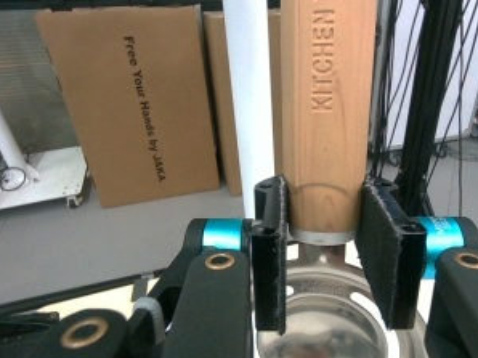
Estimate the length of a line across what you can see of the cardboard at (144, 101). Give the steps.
True size ≈ 61.5 cm
Edges: (68, 110), (205, 94)
Size in pixels = √((205 - 68)² + (110 - 94)²) = 138 px
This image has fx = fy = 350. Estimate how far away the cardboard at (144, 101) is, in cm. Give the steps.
Distance from the camera = focal length · true size / size in pixels = 350 · 61.5 / 138 = 156.0 cm
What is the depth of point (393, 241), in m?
0.077
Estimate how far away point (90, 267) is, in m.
1.502
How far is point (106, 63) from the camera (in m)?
1.513
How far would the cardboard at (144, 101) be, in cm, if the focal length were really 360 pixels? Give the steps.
Distance from the camera = focal length · true size / size in pixels = 360 · 61.5 / 138 = 160.4 cm
